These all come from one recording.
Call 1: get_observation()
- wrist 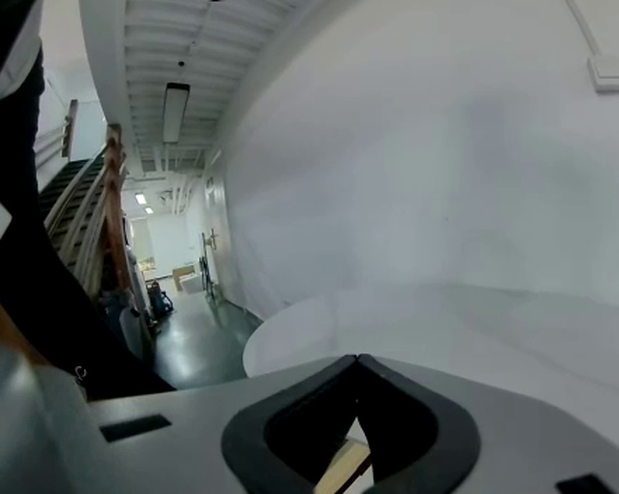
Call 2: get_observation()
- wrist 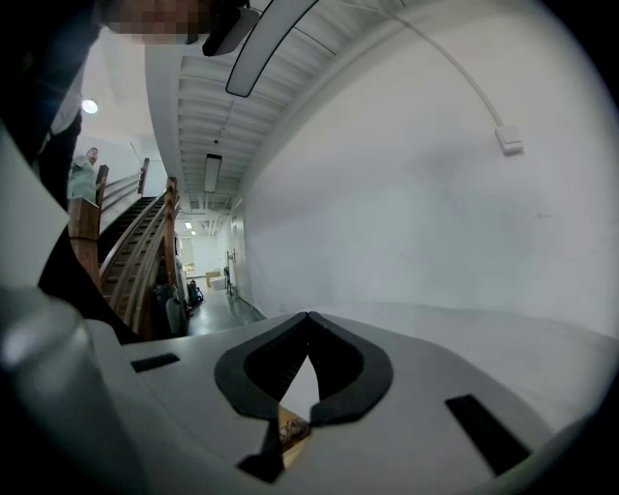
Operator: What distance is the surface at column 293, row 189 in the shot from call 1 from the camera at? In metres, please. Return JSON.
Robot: {"estimate_m": 1.29}
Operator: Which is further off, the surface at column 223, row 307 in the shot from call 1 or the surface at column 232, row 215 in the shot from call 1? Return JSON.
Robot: {"estimate": "surface at column 223, row 307 in the shot from call 1"}
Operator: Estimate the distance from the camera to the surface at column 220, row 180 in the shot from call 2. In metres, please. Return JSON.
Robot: {"estimate_m": 2.61}
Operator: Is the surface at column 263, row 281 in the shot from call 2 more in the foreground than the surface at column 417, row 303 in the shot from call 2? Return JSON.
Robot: {"estimate": false}
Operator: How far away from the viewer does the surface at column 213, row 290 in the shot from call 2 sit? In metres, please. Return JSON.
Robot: {"estimate_m": 4.07}
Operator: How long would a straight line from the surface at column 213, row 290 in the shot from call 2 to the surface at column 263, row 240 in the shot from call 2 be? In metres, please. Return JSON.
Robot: {"estimate_m": 3.70}
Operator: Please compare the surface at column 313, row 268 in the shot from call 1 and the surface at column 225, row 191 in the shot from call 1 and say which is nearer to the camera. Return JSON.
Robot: {"estimate": "surface at column 313, row 268 in the shot from call 1"}
